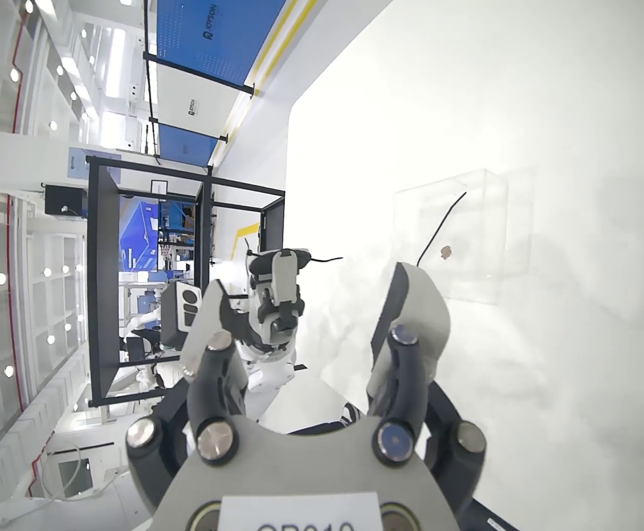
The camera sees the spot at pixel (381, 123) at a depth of 0.340m.
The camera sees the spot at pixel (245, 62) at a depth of 2.322m.
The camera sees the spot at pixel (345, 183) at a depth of 0.408m.
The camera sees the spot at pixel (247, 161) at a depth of 2.951m.
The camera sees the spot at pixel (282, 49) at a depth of 2.133m.
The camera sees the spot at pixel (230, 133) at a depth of 3.580m.
